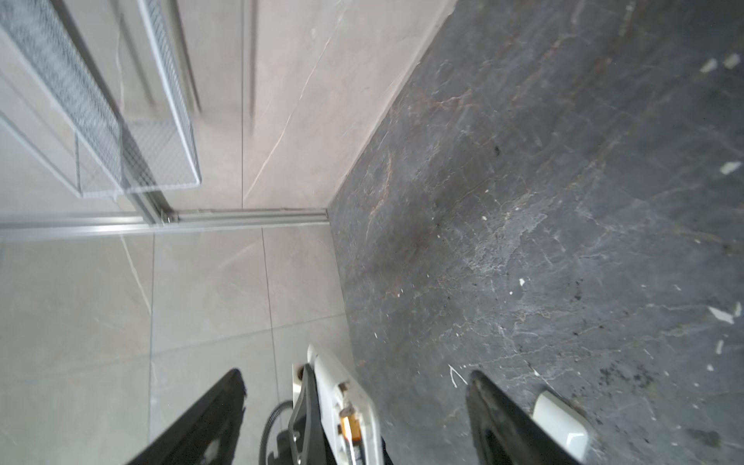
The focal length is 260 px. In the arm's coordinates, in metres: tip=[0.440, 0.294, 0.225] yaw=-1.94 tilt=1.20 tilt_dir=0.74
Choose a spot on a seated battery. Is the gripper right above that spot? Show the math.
Seated battery: at (348, 422)
Going straight down, the gripper lands at: (629, 306)
Error right in the image ≈ -0.039 m
Error up in the image ≈ -0.044 m
Image right, in the arm's axes = (cos(yaw), sin(yaw)) = (cos(-1.94), sin(-1.94)) = (-0.361, -0.933)
Image up, in the arm's axes = (-sin(yaw), cos(yaw)) = (0.933, -0.361)
Move = error right * image right + error up * image up = -0.039 * (-0.361, -0.933) + (-0.044) * (0.933, -0.361) = (-0.027, 0.052) m
Target = tip + move = (0.440, 0.294) + (-0.027, 0.052) = (0.413, 0.346) m
Length of the move = sqrt((-0.027)^2 + 0.052^2) = 0.059 m
Lined up (within 0.02 m)? 0.059 >= 0.02, so no
